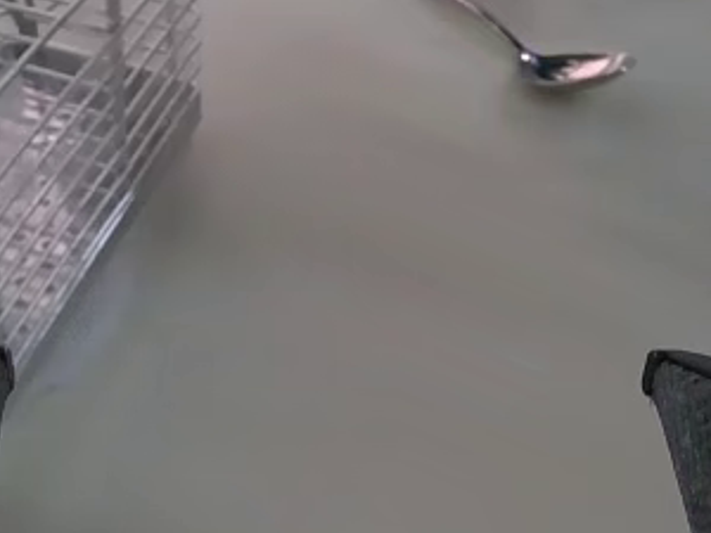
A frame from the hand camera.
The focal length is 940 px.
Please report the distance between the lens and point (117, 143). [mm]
317mm.
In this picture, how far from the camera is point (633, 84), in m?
0.434m.
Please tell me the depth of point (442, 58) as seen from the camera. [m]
0.431m.
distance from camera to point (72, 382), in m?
0.285m.
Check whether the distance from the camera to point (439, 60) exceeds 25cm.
Yes.
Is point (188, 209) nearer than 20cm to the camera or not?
No.
